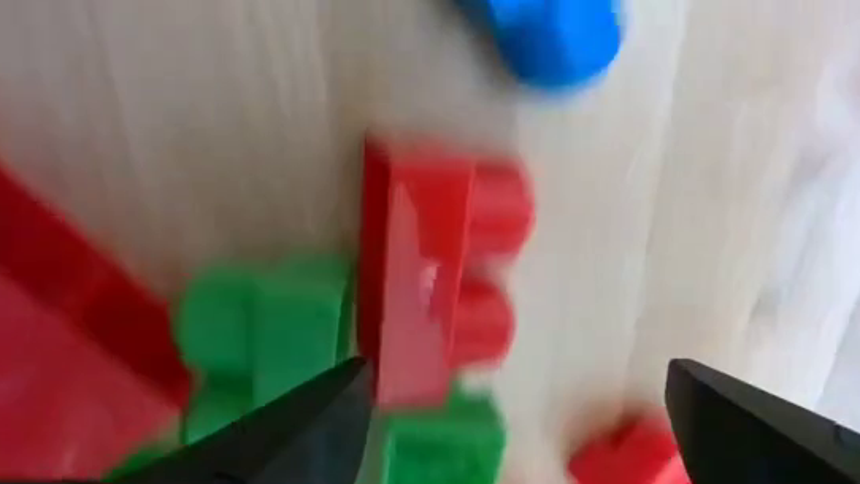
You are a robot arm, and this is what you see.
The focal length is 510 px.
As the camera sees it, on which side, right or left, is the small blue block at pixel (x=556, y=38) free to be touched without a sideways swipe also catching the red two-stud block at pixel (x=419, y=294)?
right
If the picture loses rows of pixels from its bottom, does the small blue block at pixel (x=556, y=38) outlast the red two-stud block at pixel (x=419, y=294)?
yes
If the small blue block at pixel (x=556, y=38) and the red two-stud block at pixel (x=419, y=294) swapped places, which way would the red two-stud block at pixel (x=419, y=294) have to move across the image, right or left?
right
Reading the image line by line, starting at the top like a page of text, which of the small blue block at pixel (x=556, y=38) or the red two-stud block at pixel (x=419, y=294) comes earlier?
the small blue block
